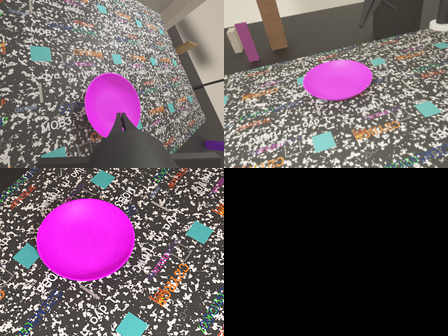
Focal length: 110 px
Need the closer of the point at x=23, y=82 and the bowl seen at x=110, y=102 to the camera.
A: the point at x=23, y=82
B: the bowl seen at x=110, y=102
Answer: A
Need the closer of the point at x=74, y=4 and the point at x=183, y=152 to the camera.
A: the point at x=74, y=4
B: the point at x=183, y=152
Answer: A
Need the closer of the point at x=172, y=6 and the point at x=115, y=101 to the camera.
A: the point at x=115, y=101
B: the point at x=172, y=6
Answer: A
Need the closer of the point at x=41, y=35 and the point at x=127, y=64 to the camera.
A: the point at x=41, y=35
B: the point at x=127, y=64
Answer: A
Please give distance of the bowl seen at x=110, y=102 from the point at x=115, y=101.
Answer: 1.5 cm
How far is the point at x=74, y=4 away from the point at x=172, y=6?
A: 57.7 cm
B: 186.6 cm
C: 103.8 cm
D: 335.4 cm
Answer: B
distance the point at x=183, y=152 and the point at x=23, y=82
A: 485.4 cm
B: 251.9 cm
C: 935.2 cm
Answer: B
